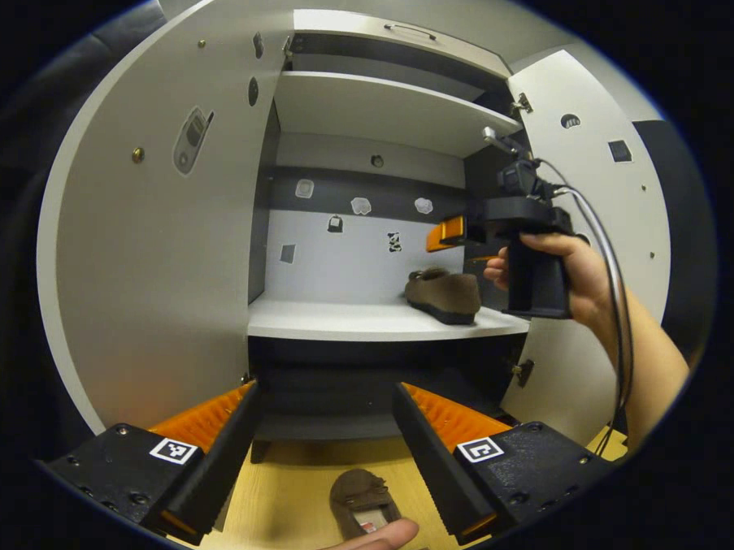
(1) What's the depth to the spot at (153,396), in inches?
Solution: approx. 3.4 inches
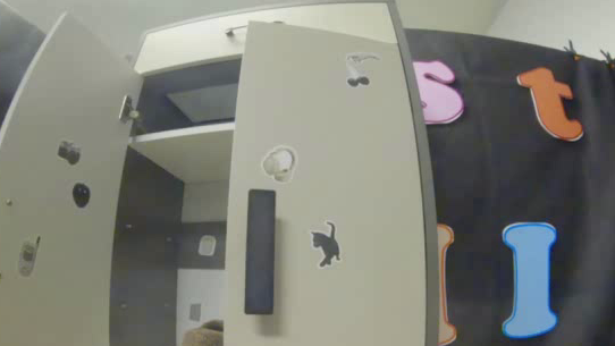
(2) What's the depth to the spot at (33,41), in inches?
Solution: approx. 32.1 inches
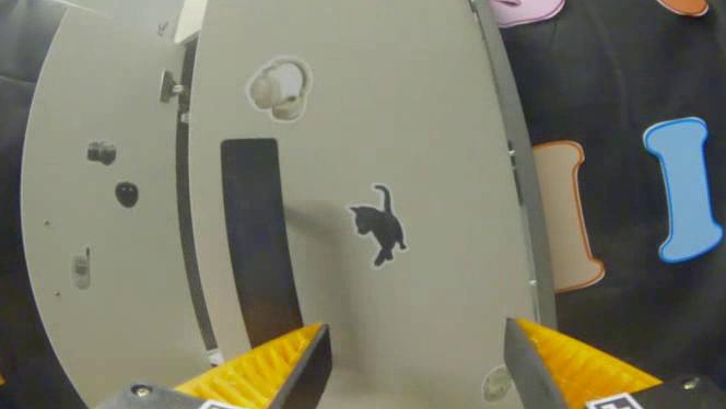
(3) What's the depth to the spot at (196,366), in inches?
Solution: approx. 18.2 inches
